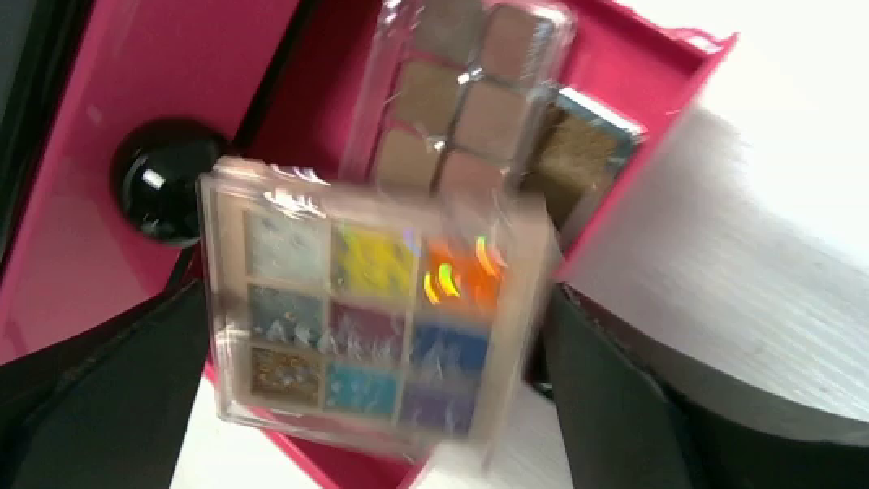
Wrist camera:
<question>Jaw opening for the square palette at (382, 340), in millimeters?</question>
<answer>Around 71 mm</answer>
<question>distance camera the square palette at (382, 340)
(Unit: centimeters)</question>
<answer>Around 14.1 cm</answer>
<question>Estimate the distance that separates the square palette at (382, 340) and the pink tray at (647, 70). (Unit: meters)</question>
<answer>Around 0.095 m</answer>
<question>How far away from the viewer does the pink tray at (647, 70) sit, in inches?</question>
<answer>Around 6.3 in</answer>
